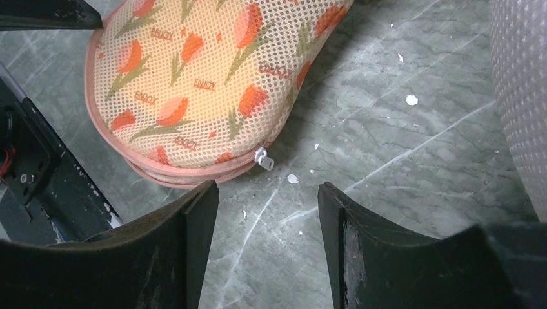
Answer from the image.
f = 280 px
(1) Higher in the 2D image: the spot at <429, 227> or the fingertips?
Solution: the fingertips
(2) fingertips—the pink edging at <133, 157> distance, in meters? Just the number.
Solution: 0.112
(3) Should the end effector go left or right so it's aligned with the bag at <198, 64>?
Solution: left
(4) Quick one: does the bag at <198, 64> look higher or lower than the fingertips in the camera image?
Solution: higher
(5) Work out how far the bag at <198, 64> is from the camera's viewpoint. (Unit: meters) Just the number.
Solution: 0.202
